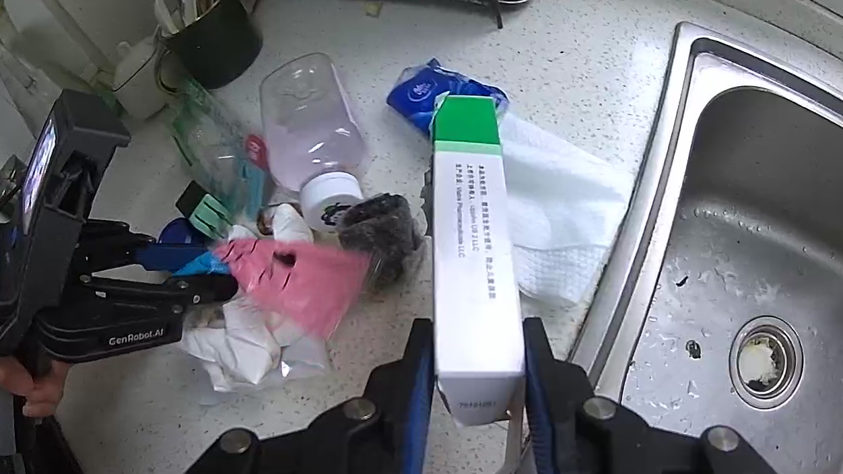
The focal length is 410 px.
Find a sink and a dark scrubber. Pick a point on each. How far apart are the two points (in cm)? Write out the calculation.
Sink: at (811, 271), depth ≈ 37.9 cm
Dark scrubber: at (380, 230), depth ≈ 21.5 cm
Difference across the image ≈ 46.5 cm
Depth difference = 37.9 − 21.5 = 16.4 cm
Distance = √(difference across the image² + depth difference²) = √(46.5² + 16.4²) = 49.3 cm
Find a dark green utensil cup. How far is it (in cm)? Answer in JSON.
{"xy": [215, 35], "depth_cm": 30.4}
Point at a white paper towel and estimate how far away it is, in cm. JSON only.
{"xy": [561, 203], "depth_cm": 24.1}
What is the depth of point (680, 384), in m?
0.351
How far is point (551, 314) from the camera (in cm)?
22.1
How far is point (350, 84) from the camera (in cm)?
31.6
